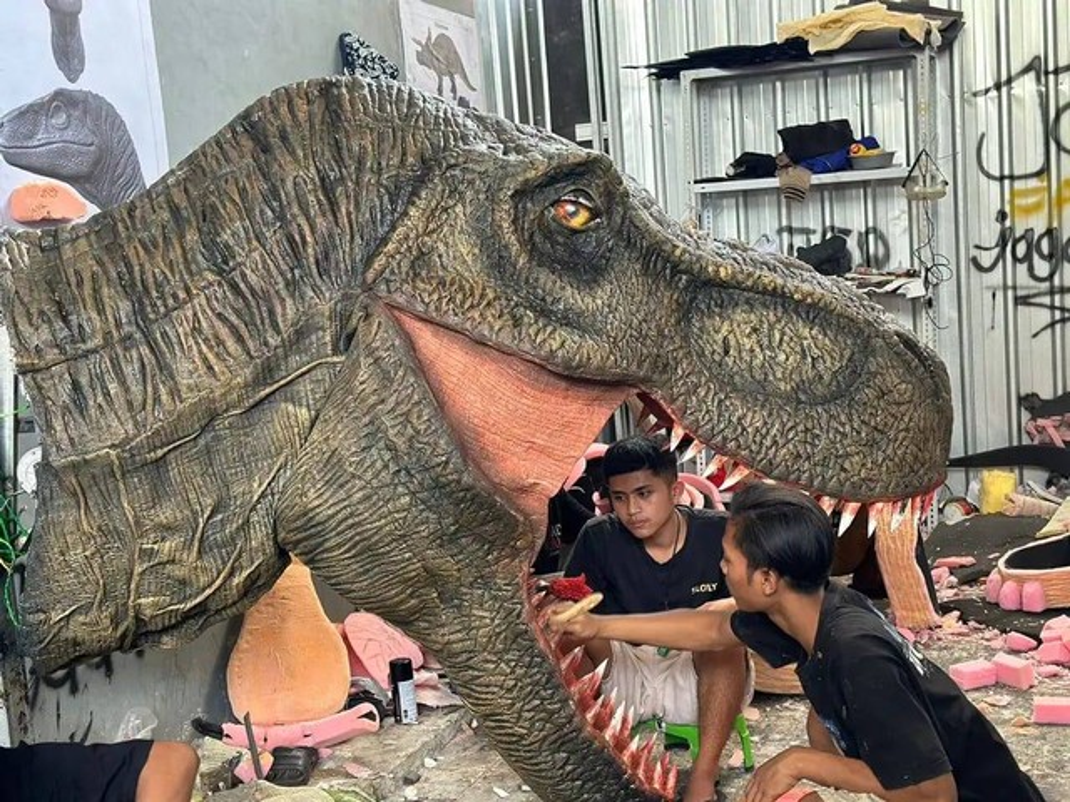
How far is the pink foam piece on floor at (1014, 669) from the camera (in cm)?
515.6
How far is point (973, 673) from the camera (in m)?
5.184
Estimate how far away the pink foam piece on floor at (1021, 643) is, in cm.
563.3
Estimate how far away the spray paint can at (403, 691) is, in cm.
491.4
